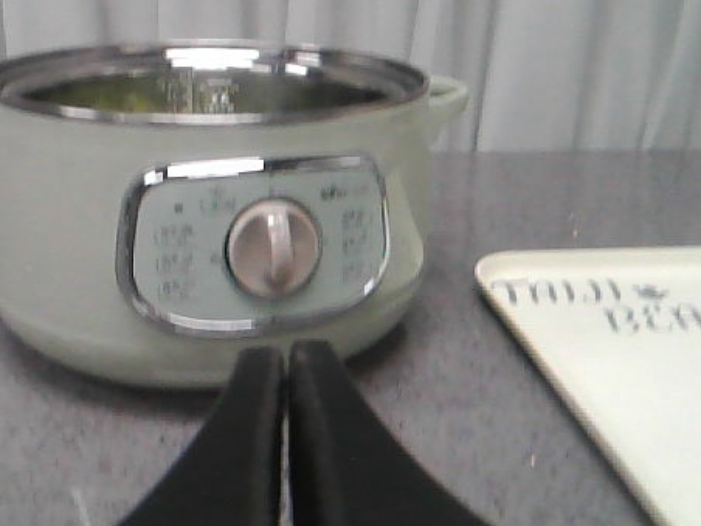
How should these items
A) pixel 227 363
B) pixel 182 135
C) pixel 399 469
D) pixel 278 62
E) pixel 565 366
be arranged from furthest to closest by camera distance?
pixel 278 62 > pixel 565 366 > pixel 227 363 > pixel 182 135 > pixel 399 469

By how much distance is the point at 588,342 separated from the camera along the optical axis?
0.43m

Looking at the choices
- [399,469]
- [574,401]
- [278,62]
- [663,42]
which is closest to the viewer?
[399,469]

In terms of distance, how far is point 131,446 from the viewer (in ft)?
1.08

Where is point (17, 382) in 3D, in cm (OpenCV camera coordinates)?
(-16.1, 5.8, 36.7)

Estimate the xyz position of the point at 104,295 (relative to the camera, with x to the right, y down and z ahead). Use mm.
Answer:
(-104, 14, 321)

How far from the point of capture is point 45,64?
0.43m

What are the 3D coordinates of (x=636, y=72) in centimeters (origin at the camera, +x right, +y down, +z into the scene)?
(29.6, -20.0, 82.3)

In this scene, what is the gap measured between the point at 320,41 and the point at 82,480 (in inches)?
20.60

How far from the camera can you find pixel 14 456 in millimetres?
317

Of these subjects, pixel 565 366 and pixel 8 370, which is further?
pixel 565 366

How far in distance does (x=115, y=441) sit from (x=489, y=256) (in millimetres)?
269

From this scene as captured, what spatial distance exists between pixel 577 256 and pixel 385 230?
0.704ft

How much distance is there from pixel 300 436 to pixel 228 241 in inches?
8.48

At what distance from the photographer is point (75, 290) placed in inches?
12.81

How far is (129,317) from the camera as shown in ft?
1.05

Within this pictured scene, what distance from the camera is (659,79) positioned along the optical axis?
82.2 cm

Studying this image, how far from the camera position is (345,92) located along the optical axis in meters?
0.48

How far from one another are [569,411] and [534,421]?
0.02 metres

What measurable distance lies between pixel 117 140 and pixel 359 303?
5.03 inches

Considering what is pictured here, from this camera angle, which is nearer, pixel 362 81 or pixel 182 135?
pixel 182 135

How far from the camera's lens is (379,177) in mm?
341

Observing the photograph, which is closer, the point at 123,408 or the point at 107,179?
the point at 107,179
